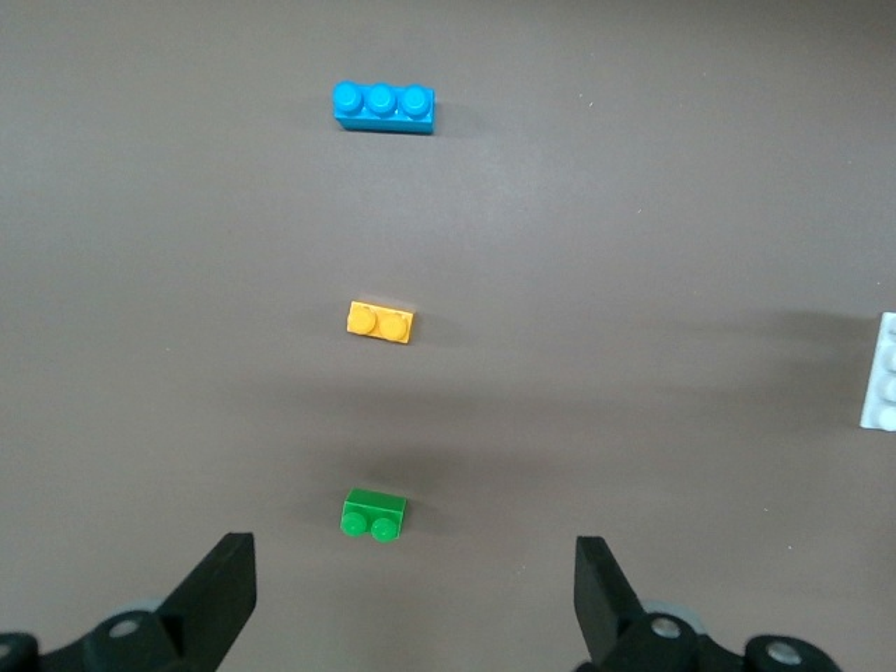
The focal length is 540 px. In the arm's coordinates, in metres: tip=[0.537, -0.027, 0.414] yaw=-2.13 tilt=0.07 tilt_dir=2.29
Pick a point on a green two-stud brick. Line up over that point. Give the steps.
Green two-stud brick: at (374, 515)
Spot straight below the gripper: (451, 337)
Offset right in the image ≈ -0.082 m
Offset up in the image ≈ -0.181 m
Image right, in the arm's axes = (cos(yaw), sin(yaw)) = (cos(-2.13), sin(-2.13)) = (-0.531, -0.848)
Image up, in the arm's axes = (-sin(yaw), cos(yaw)) = (0.848, -0.531)
Move = offset right × image right + offset up × image up = -0.082 × (-0.531, -0.848) + (-0.181) × (0.848, -0.531) = (-0.110, 0.166) m
Goal = tip + move = (0.537, -0.027) + (-0.110, 0.166) = (0.427, 0.139) m
Length of the move = √((-0.110)² + 0.166²) = 0.199 m
Lined up before the move (within 0.02 m)? 0.199 ≥ 0.02, so no
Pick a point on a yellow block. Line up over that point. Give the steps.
Yellow block: at (381, 322)
Spot straight below the gripper: (451, 337)
Offset right in the image ≈ -0.068 m
Offset up in the image ≈ 0.022 m
Image right, in the arm's axes = (cos(yaw), sin(yaw)) = (cos(-2.13), sin(-2.13)) = (-0.531, -0.848)
Image up, in the arm's axes = (-sin(yaw), cos(yaw)) = (0.848, -0.531)
Move = offset right × image right + offset up × image up = -0.068 × (-0.531, -0.848) + 0.022 × (0.848, -0.531) = (0.055, 0.046) m
Goal = tip + move = (0.537, -0.027) + (0.055, 0.046) = (0.592, 0.019) m
Length of the move = √(0.055² + 0.046²) = 0.072 m
Lined up before the move (within 0.02 m)? 0.072 ≥ 0.02, so no
